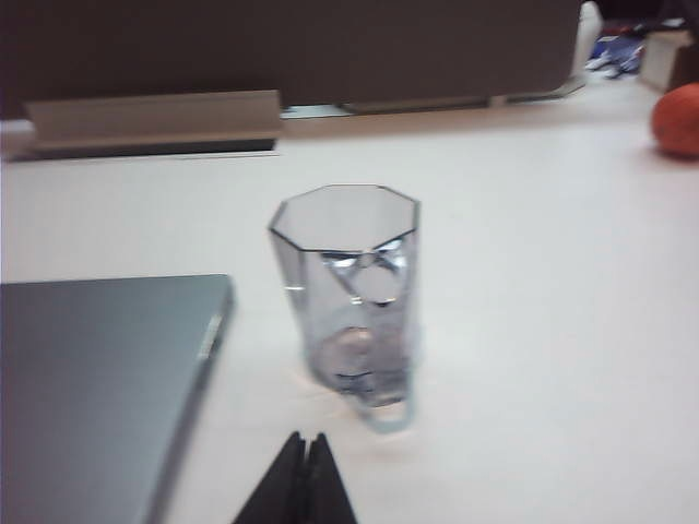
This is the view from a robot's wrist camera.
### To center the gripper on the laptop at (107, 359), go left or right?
left

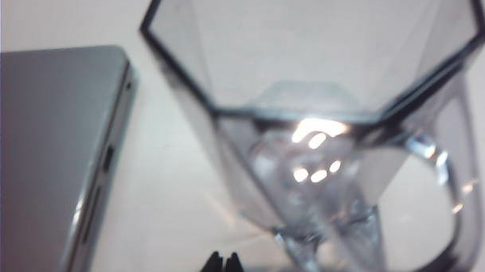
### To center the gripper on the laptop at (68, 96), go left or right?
left

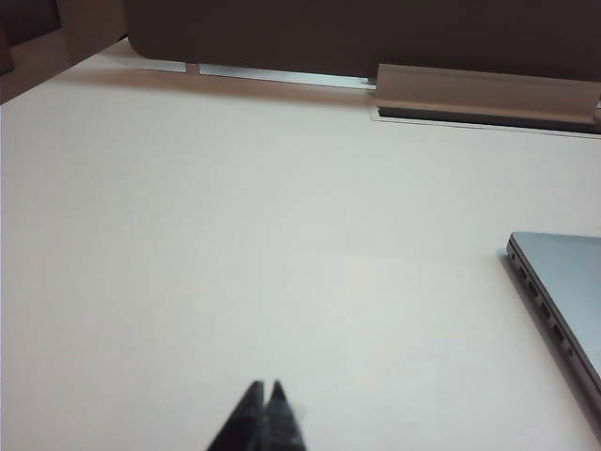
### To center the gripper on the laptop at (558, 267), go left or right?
right

